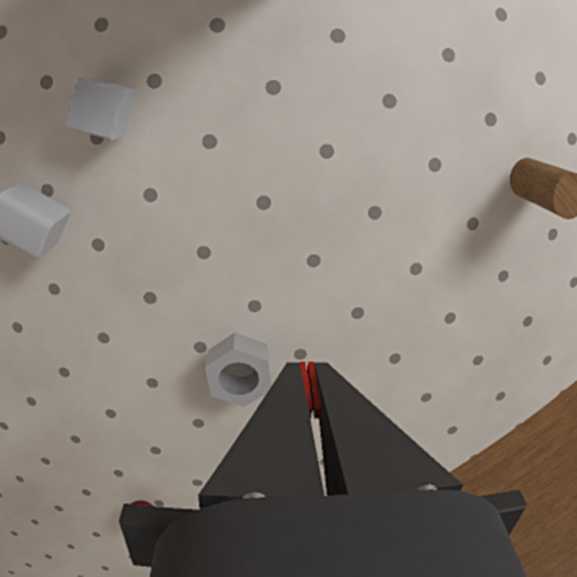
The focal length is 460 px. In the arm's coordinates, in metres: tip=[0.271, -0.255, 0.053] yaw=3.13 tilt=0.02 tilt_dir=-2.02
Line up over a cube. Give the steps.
Cube: at (100, 107)
Going straight down, the gripper lands at: (285, 249)
Offset right in the image ≈ -0.096 m
Offset up in the image ≈ 0.084 m
Image right, in the arm's axes = (cos(yaw), sin(yaw)) = (cos(3.13), sin(3.13)) = (-1.000, 0.012)
Image up, in the arm's axes = (-sin(yaw), cos(yaw)) = (-0.012, -1.000)
Move = offset right · image right + offset up · image up = -0.096 · (-1.000, 0.012) + 0.084 · (-0.012, -1.000) = (0.095, -0.085) m
Target = tip + move = (0.271, -0.255) + (0.095, -0.085) = (0.366, -0.340) m
Distance to move = √(0.095² + (-0.085)²) = 0.127 m
Lined up before moving (within 0.02 m)? 0.127 ≥ 0.02, so no
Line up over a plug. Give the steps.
Plug: at (25, 218)
Going straight down, the gripper lands at: (285, 249)
Offset right in the image ≈ -0.142 m
Offset up in the image ≈ 0.028 m
Image right, in the arm's axes = (cos(yaw), sin(yaw)) = (cos(3.13), sin(3.13)) = (-1.000, 0.012)
Image up, in the arm's axes = (-sin(yaw), cos(yaw)) = (-0.012, -1.000)
Move = offset right · image right + offset up · image up = -0.142 · (-1.000, 0.012) + 0.028 · (-0.012, -1.000) = (0.142, -0.030) m
Target = tip + move = (0.271, -0.255) + (0.142, -0.030) = (0.413, -0.285) m
Distance to move = √(0.142² + (-0.030)²) = 0.145 m
Lined up before moving (within 0.02 m)? 0.145 ≥ 0.02, so no
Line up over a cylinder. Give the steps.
Cylinder: at (550, 187)
Going straight down, the gripper lands at: (285, 249)
Offset right in the image ≈ 0.138 m
Offset up in the image ≈ 0.053 m
Image right, in the arm's axes = (cos(yaw), sin(yaw)) = (cos(3.13), sin(3.13)) = (-1.000, 0.012)
Image up, in the arm's axes = (-sin(yaw), cos(yaw)) = (-0.012, -1.000)
Move = offset right · image right + offset up · image up = 0.138 · (-1.000, 0.012) + 0.053 · (-0.012, -1.000) = (-0.139, -0.051) m
Target = tip + move = (0.271, -0.255) + (-0.139, -0.051) = (0.132, -0.306) m
Distance to move = √((-0.139)² + (-0.051)²) = 0.148 m
Lined up before moving (within 0.02 m)? 0.148 ≥ 0.02, so no
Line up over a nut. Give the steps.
Nut: at (232, 384)
Going straight down, the gripper lands at: (285, 249)
Offset right in the image ≈ -0.031 m
Offset up in the image ≈ -0.089 m
Image right, in the arm's axes = (cos(yaw), sin(yaw)) = (cos(3.13), sin(3.13)) = (-1.000, 0.012)
Image up, in the arm's axes = (-sin(yaw), cos(yaw)) = (-0.012, -1.000)
Move = offset right · image right + offset up · image up = -0.031 · (-1.000, 0.012) + (-0.089) · (-0.012, -1.000) = (0.032, 0.089) m
Target = tip + move = (0.271, -0.255) + (0.032, 0.089) = (0.303, -0.166) m
Distance to move = √(0.032² + 0.089²) = 0.095 m
Lined up before moving (within 0.02 m)? 0.095 ≥ 0.02, so no
